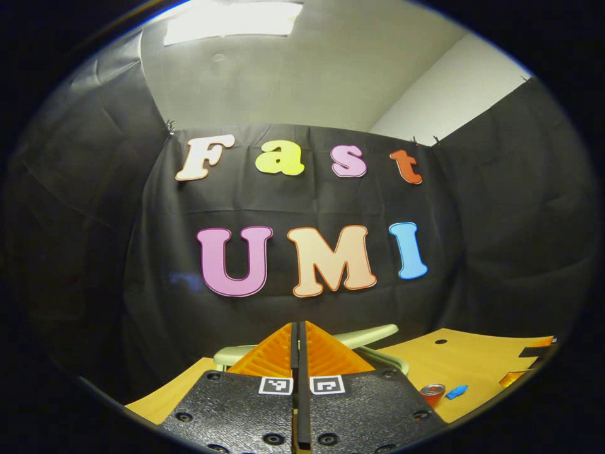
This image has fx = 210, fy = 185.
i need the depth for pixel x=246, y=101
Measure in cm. 150.7 cm.
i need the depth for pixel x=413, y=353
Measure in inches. 21.6 in.
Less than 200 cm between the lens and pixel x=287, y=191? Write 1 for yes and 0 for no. 1
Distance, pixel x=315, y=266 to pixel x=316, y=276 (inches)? 1.7 in.
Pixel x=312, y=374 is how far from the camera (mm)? 72 mm.
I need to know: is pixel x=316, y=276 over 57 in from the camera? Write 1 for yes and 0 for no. 0
